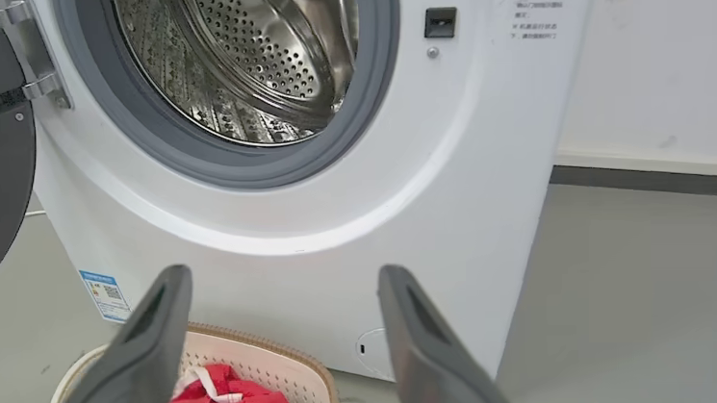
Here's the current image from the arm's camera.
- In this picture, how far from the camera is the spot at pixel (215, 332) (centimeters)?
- Approx. 55.9 cm
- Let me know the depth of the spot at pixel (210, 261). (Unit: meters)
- Approx. 0.572 m
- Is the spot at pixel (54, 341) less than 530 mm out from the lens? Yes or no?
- No
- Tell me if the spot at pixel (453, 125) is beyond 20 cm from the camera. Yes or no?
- Yes
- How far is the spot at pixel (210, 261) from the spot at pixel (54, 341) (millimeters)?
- Approx. 404 mm
